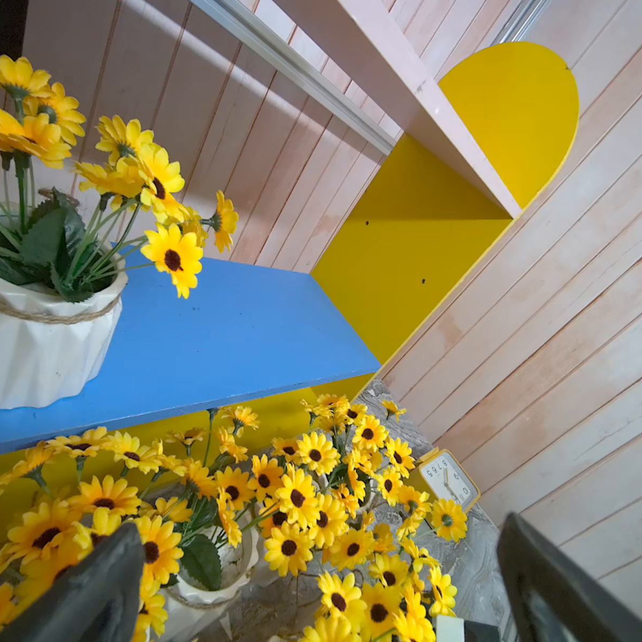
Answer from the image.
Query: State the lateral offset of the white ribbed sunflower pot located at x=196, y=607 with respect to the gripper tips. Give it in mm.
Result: left: 90mm
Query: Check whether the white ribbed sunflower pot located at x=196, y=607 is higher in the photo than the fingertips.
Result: no
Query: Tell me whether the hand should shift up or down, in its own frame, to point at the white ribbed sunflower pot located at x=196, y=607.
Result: down
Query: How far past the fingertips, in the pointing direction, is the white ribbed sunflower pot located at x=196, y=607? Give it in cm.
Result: roughly 8.5cm
